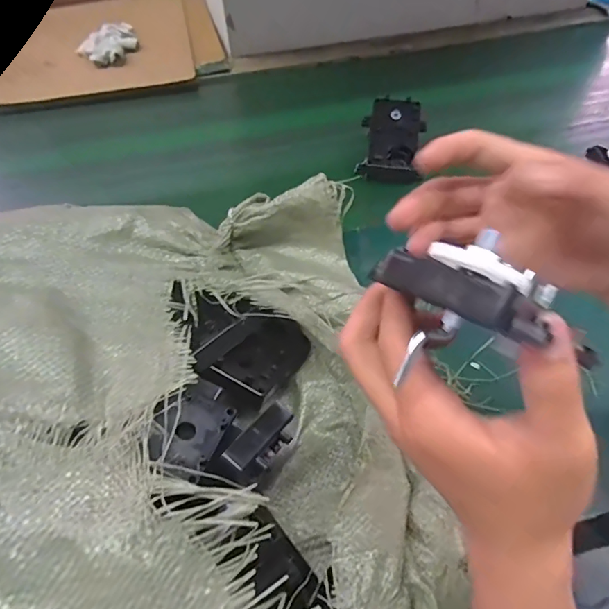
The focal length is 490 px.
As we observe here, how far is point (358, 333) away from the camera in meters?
0.248

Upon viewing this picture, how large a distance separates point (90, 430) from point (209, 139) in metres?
0.530

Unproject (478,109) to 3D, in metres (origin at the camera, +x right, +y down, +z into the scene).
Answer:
(0.263, -0.294, 0.745)

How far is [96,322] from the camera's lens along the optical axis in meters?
0.355

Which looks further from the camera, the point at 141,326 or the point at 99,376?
the point at 141,326

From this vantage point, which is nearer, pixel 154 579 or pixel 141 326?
pixel 154 579

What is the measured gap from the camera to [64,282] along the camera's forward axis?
1.196 feet

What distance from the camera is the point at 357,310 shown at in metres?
0.250

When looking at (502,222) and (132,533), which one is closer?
(132,533)

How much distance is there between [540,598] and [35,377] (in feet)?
0.988

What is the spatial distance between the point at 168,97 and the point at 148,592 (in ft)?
2.437

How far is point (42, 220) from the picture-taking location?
14.93 inches

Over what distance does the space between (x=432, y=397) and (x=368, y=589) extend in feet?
0.504

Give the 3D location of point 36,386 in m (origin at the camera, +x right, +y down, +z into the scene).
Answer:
(-0.159, 0.048, 0.294)

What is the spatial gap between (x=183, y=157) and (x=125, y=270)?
0.348 m

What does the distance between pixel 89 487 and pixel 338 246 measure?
0.321 metres

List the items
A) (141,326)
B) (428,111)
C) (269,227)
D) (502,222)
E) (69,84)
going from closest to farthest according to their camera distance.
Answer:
(502,222) < (141,326) < (269,227) < (428,111) < (69,84)

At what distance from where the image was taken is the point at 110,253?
0.397 metres

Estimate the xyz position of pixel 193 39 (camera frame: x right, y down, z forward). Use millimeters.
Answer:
(-197, -472, 878)

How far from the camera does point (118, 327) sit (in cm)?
36.0

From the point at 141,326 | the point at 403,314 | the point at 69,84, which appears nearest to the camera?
the point at 403,314

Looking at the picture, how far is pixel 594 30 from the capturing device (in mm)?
899

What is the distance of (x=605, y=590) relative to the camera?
44.5 cm
